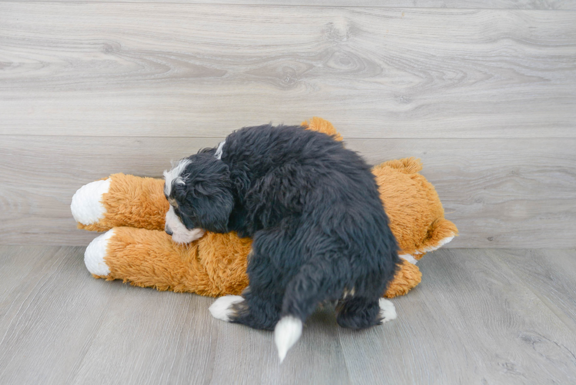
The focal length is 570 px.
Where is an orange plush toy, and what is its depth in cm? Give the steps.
Location: (229, 253)
Opposite edges: (88, 247), (452, 223)
Apparent size = sqrt((452 - 88)**2 + (247 - 223)**2) = 365 px
Actual size ~ 66.1 cm
Distance = focal length * actual size / apparent size = 570 * 66.1 / 365 = 103.2 cm
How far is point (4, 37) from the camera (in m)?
1.060
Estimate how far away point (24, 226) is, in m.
1.164
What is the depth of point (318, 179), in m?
0.865
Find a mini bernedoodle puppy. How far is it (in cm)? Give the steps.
Location: (290, 227)
Opposite edges: (203, 149), (394, 317)
Apparent size = sqrt((394 - 203)**2 + (317 - 149)**2) = 254 px
Actual size ~ 39.1 cm
Distance = focal length * actual size / apparent size = 570 * 39.1 / 254 = 87.7 cm
